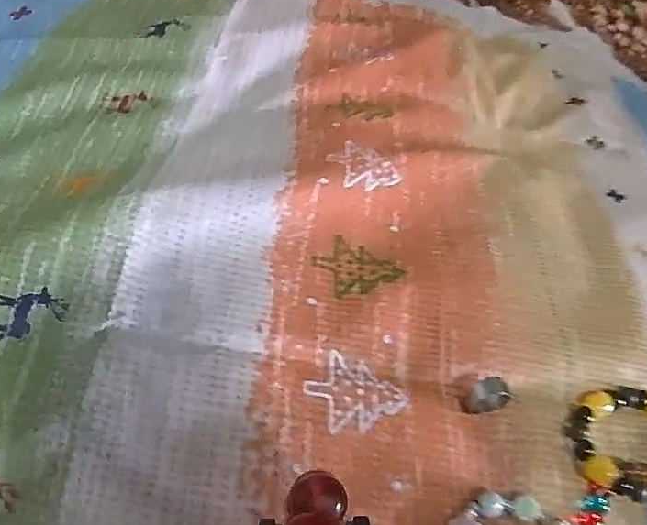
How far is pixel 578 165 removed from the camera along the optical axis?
38.3 centimetres

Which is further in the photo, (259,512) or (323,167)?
(323,167)

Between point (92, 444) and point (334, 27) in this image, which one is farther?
point (334, 27)

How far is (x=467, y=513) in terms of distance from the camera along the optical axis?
19.7 cm

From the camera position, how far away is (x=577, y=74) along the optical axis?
1.623ft

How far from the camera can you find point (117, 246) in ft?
0.795

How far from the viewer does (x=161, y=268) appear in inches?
9.46

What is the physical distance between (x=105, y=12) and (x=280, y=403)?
1.138 feet

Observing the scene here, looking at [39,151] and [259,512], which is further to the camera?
[39,151]

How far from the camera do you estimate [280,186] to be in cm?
29.0

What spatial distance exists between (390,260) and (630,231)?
0.622ft

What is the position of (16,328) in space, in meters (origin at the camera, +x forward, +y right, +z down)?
(0.206, -0.125, 0.021)

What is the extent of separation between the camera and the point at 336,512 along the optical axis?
11.8 centimetres

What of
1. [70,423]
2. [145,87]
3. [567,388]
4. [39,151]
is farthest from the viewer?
[145,87]

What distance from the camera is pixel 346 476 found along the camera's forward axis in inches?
7.82

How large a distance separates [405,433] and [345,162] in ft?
0.524

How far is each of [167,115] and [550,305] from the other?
0.776 ft

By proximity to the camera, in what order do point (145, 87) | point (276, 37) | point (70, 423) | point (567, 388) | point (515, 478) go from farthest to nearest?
point (276, 37)
point (145, 87)
point (567, 388)
point (515, 478)
point (70, 423)

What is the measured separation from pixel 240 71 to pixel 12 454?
275 mm

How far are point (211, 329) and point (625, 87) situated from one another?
20.48 inches

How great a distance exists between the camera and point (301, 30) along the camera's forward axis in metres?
0.406

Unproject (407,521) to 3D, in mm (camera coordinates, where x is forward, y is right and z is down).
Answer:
(192, 32, 95)

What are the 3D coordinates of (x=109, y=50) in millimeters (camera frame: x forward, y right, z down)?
(352, -142, -153)
